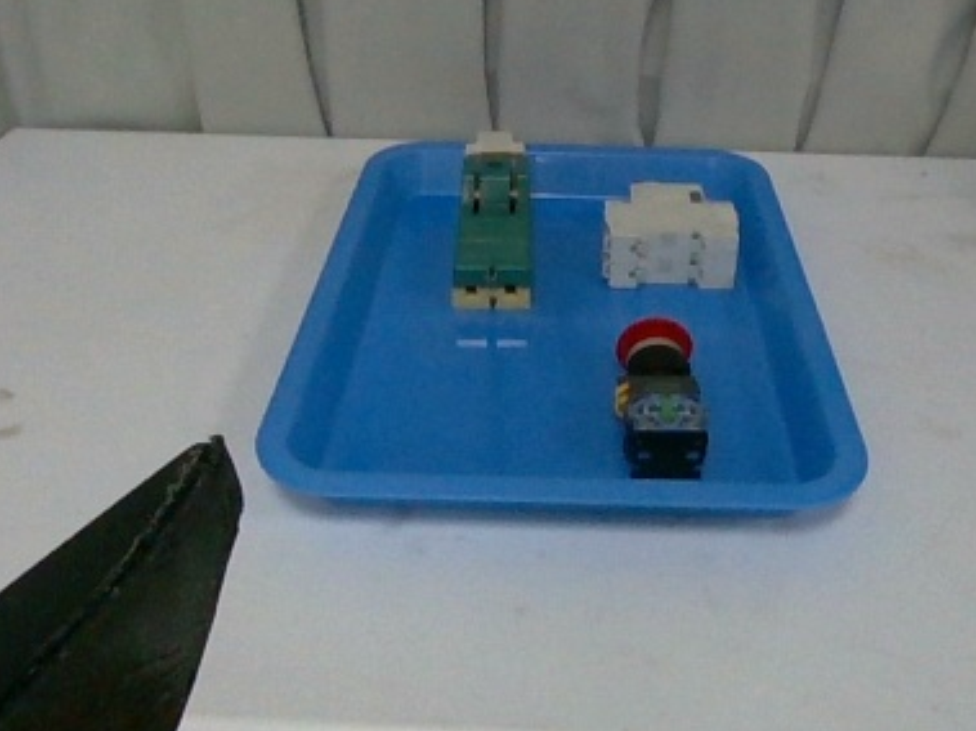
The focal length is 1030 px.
[request] how far do the fingers have to go forward to get to the blue tray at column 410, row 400
[reply] 327 mm
[request] Is the gripper to the left of the blue tray in the image? Yes or no?
[reply] no
